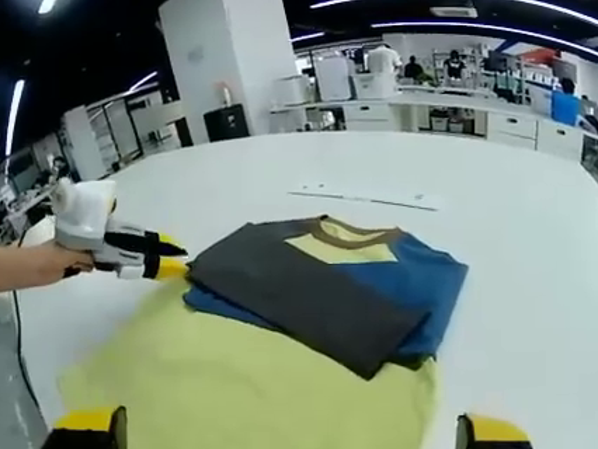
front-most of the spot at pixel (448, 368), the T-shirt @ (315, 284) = The spot at pixel (448, 368)
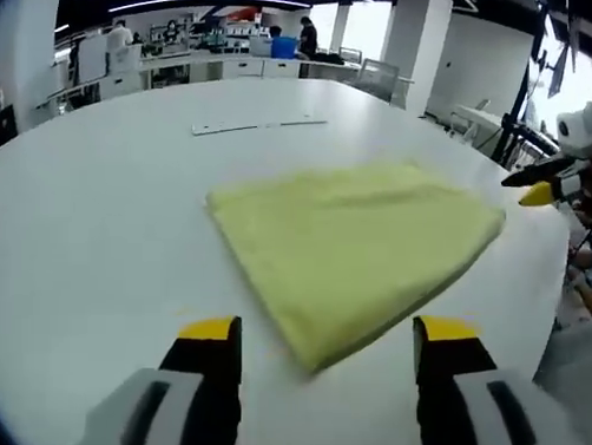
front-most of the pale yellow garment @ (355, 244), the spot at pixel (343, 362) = The spot at pixel (343, 362)
